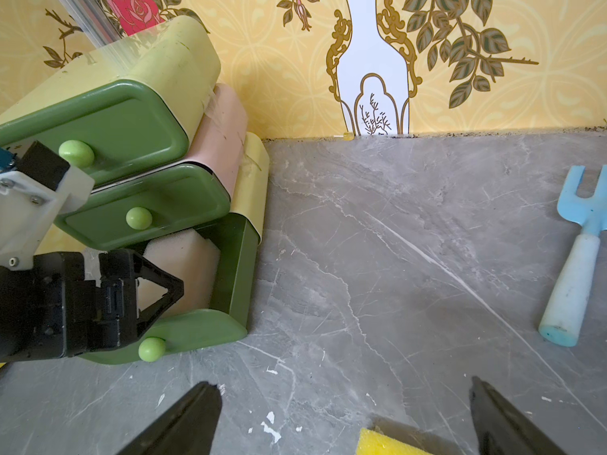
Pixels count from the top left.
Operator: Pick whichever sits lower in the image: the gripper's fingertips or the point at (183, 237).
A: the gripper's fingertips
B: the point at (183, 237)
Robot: A
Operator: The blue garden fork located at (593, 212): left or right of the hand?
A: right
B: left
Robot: A
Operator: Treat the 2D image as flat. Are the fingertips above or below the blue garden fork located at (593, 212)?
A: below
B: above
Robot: A
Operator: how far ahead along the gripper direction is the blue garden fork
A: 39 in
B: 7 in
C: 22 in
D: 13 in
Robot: B
